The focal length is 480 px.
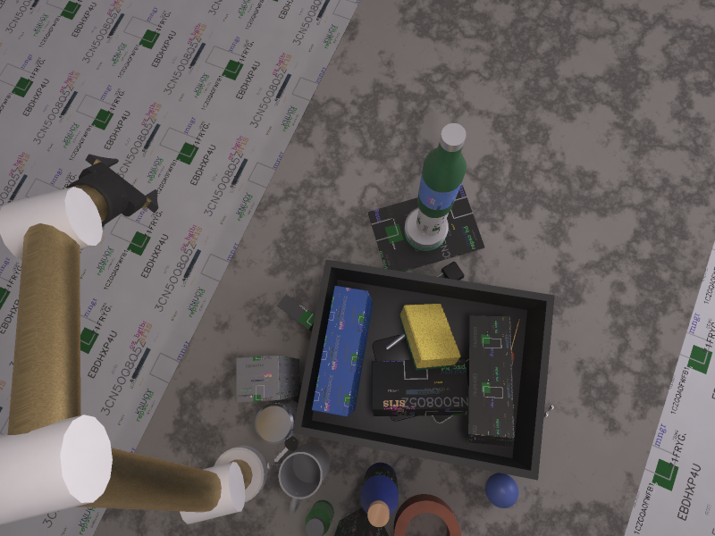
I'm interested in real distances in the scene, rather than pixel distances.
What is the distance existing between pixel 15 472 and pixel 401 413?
584 millimetres

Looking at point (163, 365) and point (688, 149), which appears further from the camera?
point (163, 365)

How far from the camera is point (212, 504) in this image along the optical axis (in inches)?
27.41

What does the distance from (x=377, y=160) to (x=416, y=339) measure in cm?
40.8

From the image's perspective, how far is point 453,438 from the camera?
894 millimetres

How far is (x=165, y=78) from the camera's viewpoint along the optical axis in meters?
1.890

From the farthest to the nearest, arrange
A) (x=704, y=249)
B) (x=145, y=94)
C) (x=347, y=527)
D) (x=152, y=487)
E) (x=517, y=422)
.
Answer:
(x=145, y=94)
(x=704, y=249)
(x=517, y=422)
(x=347, y=527)
(x=152, y=487)

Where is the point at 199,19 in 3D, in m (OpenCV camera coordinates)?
(-0.634, -1.001, 1.940)

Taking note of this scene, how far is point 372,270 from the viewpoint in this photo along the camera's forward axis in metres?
0.852

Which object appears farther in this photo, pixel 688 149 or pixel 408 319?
pixel 688 149

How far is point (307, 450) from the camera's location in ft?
2.690

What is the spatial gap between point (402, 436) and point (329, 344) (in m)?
0.247

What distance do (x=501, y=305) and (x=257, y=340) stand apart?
48.5 cm

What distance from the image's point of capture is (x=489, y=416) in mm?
734

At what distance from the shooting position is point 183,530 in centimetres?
89.0

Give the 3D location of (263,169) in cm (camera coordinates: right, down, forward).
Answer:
(-34.8, -36.5, 178.1)

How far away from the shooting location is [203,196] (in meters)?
1.772
